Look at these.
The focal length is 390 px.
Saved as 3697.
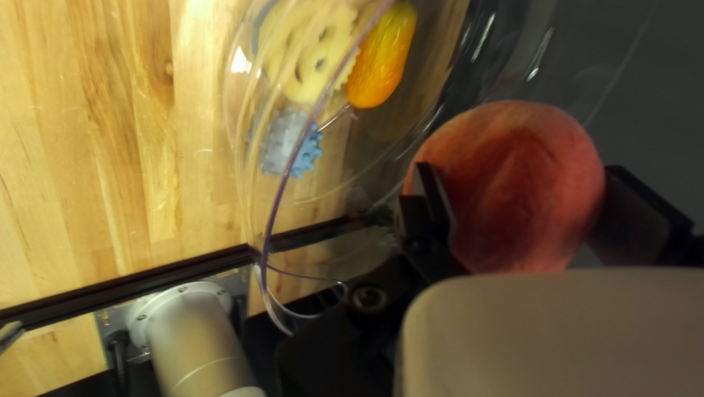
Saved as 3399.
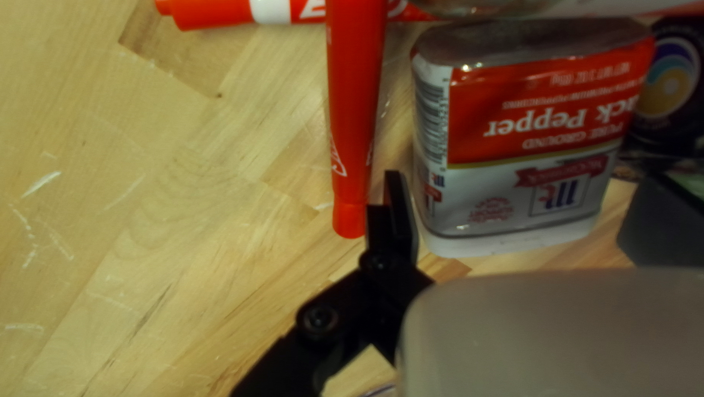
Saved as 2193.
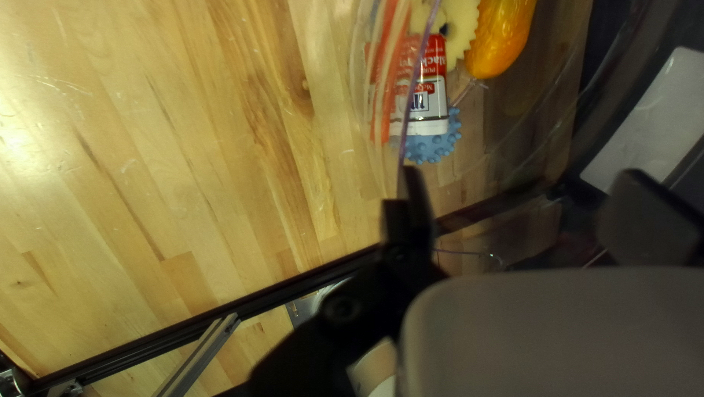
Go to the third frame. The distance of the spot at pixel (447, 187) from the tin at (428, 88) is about 228 millimeters.
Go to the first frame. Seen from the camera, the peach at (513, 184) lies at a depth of 129 millimeters.
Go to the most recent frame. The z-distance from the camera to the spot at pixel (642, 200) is 131 millimeters.
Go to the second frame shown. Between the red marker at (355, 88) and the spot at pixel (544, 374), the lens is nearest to the spot at pixel (544, 374).
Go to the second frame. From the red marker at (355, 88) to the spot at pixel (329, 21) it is 21 millimeters.
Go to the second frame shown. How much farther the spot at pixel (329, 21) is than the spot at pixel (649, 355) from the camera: 47 millimeters.
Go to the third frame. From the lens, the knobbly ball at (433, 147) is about 387 millimeters away.
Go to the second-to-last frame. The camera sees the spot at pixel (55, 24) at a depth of 128 millimeters.
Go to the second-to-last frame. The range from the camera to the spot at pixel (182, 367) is 266 millimeters.
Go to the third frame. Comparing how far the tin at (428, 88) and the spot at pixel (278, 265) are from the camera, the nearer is the tin at (428, 88).
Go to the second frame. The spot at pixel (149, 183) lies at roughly 171 millimeters from the camera.
